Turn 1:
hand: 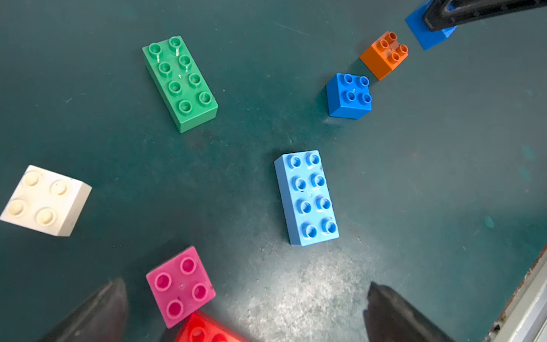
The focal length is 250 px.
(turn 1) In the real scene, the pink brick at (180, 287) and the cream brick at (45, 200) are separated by 9.0cm, point to point.
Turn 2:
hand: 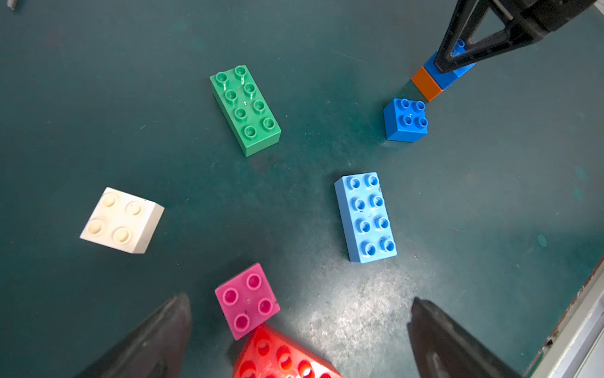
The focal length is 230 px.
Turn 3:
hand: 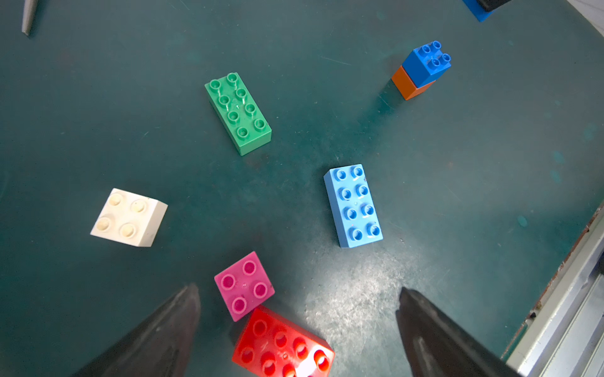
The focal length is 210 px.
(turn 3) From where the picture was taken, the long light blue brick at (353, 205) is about 17.5cm away.
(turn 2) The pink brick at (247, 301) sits 14.8cm from the camera.
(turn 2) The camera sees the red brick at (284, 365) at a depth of 14.3cm.
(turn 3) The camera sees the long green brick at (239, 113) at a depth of 17.6cm.
